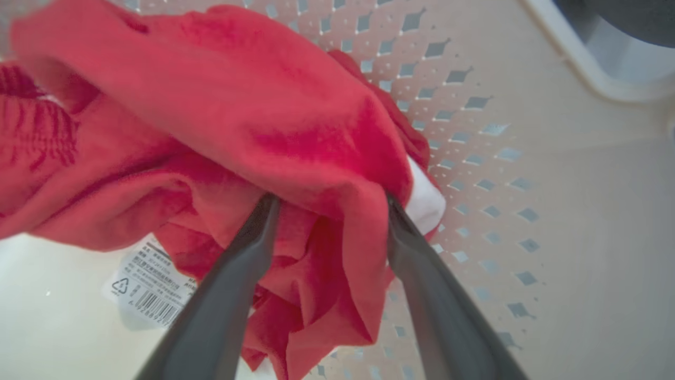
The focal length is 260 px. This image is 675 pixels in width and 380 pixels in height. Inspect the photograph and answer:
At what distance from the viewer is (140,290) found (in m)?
0.152

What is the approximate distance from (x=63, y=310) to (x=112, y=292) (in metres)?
0.028

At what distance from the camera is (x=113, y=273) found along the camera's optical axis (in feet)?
0.483

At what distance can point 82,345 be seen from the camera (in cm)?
14.3

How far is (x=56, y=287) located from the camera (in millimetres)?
138

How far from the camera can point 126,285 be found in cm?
15.0

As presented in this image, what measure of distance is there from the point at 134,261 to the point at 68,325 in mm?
52

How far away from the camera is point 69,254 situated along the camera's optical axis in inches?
5.49

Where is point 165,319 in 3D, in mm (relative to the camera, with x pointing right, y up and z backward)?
(-109, -87, -157)

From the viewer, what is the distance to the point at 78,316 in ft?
0.466

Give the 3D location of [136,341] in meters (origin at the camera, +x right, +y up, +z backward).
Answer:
(-0.125, -0.099, -0.153)

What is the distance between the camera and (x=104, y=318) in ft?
0.480

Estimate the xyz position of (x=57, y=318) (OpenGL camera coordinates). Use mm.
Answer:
(-164, -80, -138)

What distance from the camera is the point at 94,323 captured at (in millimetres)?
145
